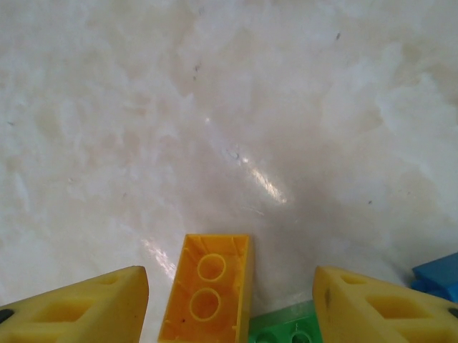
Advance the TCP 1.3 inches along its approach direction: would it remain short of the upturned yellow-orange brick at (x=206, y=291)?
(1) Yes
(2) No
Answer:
2
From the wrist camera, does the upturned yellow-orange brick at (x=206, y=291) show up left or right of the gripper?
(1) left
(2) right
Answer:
1
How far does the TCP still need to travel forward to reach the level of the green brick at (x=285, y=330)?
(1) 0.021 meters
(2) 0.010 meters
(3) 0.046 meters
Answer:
2
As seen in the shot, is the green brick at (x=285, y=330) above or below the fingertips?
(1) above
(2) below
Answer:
2
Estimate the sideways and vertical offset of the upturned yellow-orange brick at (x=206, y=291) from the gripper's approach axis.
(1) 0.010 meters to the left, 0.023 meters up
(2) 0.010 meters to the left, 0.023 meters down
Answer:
2
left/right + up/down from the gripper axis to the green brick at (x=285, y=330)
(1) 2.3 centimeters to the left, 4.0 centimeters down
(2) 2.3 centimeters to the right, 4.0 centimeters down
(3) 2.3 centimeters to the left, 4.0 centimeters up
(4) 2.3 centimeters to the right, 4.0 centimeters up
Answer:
2
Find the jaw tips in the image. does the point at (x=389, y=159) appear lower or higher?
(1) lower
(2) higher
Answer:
2
